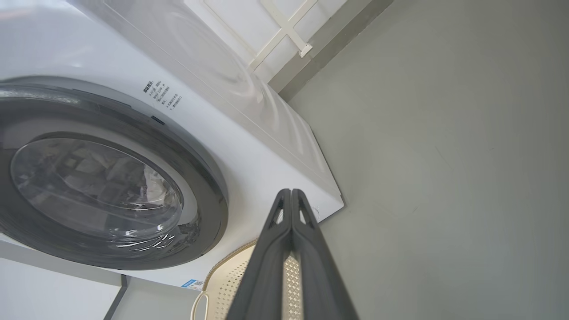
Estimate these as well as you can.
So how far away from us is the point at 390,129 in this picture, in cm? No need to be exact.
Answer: 56 centimeters.
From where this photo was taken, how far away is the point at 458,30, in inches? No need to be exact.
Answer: 22 inches.
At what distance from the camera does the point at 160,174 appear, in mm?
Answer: 348 millimeters.
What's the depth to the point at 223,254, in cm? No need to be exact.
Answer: 57 centimeters.
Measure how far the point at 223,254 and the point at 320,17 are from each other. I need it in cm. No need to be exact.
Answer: 114 centimeters.
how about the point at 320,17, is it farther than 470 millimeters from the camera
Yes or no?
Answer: Yes.
